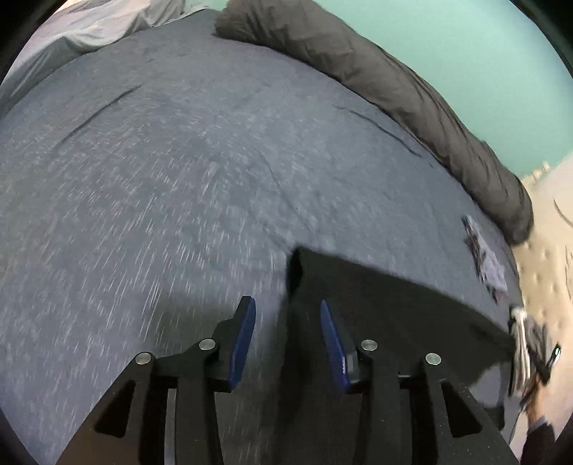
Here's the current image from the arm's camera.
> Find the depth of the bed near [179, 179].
The camera is 20.6 cm from the bed near [179, 179].
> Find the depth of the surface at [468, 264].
The camera is 45.3 cm from the surface at [468, 264].
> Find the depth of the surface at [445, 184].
The camera is 58.9 cm from the surface at [445, 184].
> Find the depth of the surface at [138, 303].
The camera is 14.4 cm from the surface at [138, 303].
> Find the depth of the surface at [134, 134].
The camera is 19.8 cm from the surface at [134, 134].
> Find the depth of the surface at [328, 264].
The camera is 23.8 cm from the surface at [328, 264].
